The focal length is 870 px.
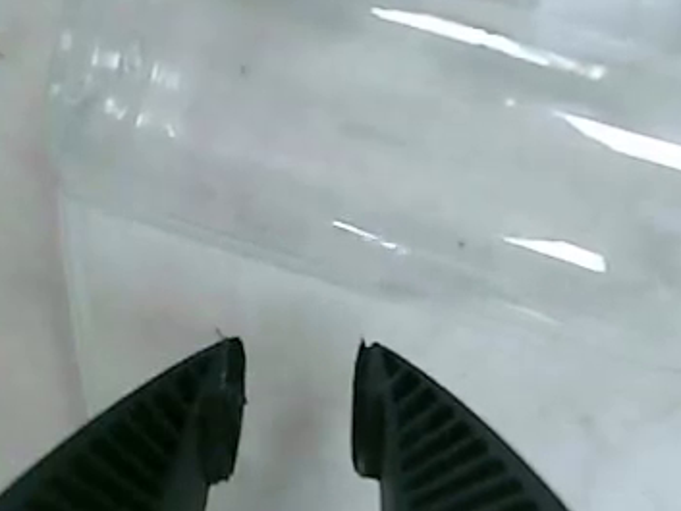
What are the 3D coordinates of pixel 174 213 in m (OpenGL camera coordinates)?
(-0.034, 0.009, -0.175)

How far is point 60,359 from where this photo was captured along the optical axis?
0.166 meters

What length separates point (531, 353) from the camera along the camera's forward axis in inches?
7.06

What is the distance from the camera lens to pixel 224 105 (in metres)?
0.174

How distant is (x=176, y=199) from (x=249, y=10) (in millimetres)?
41

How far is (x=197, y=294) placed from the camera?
17.6 centimetres

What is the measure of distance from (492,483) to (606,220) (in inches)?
3.39

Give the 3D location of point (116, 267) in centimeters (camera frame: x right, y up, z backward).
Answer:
(-4.6, -0.2, -17.6)

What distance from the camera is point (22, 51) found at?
0.573 ft

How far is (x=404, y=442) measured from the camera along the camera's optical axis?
11.7 centimetres

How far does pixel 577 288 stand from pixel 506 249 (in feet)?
0.054

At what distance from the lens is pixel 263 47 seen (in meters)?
0.176

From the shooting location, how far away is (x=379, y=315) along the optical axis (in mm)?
178

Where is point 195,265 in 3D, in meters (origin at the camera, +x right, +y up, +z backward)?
(-0.030, -0.002, -0.177)

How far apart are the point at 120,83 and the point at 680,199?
114 mm

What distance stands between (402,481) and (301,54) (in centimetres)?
9.8

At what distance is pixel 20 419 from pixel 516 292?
3.97 inches

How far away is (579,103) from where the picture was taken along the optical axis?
0.590ft

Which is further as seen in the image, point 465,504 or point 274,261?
point 274,261

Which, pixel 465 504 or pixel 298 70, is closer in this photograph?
pixel 465 504
